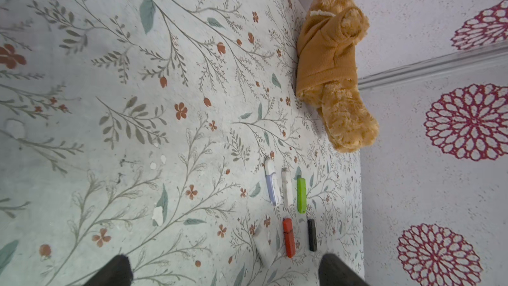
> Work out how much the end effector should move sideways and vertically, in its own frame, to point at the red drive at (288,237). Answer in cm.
Right: 9.5 centimetres, down: 20.2 centimetres
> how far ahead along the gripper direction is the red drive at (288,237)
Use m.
0.189 metres
